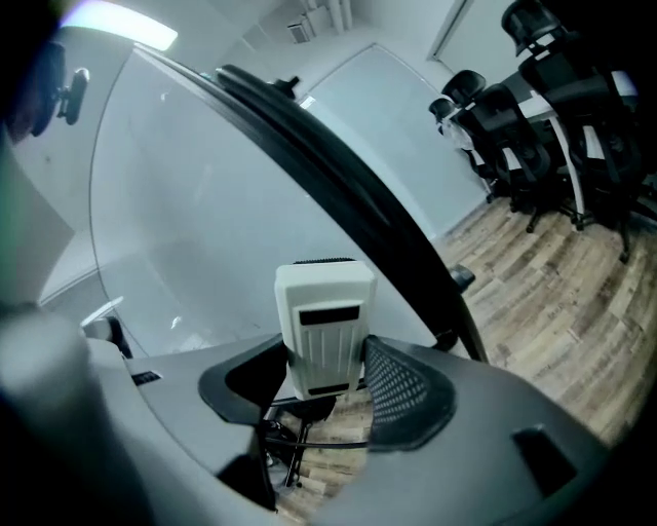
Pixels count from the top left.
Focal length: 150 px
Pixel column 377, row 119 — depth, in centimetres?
133.3cm
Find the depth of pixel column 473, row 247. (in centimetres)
113.3cm
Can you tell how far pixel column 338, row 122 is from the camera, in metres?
1.422m
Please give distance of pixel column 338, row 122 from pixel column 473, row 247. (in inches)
76.0in
